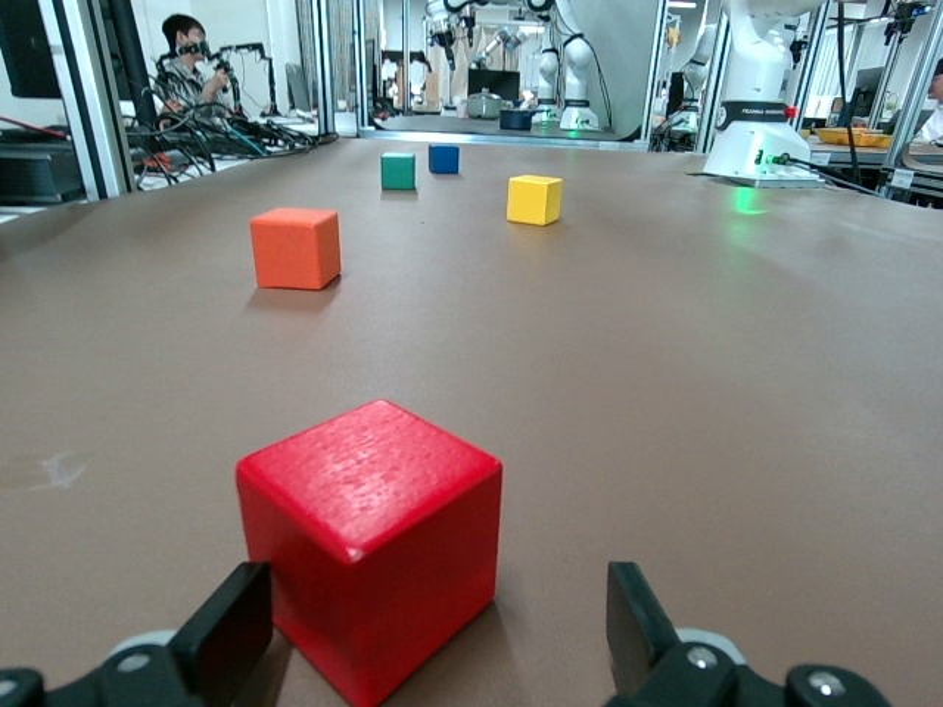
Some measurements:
(1) To get the tool pointing straight at the block near (372, 511), which way do I go and by how much? No need to be exact. Answer in a sentence.
Solution: Adjust 1 centimetre to the left and 3 centimetres up.
